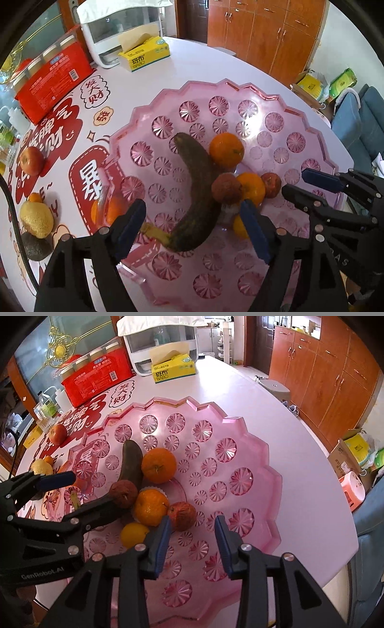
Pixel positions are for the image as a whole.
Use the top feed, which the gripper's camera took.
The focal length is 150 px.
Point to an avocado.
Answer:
(36, 247)

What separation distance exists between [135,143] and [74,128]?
22.7 cm

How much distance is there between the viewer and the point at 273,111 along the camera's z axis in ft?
0.582

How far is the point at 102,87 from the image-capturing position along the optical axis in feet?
1.013

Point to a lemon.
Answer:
[36,219]

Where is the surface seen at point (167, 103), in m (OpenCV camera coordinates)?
(-0.029, -0.075, 0.174)

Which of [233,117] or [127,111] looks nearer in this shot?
[233,117]

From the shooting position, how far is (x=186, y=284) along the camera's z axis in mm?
96

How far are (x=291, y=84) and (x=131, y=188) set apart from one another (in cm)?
175.9

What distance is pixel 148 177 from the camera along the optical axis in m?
0.160

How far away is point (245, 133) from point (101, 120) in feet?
0.876

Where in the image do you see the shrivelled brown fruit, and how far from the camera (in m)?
[226, 188], 0.131 m

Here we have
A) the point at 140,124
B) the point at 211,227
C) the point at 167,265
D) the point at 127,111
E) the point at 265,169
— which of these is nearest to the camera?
the point at 167,265

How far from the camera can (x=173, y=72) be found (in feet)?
1.037

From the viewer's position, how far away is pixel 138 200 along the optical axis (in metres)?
0.104

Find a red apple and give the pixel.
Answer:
[31,160]

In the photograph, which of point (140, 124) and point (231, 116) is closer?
point (140, 124)

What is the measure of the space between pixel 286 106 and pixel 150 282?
25.6cm

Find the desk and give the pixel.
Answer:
[191, 62]

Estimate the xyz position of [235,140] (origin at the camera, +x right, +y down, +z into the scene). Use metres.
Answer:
(0.052, -0.026, 0.168)

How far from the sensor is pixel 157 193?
161 millimetres

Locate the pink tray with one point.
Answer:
(215, 100)

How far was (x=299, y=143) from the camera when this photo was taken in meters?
0.161
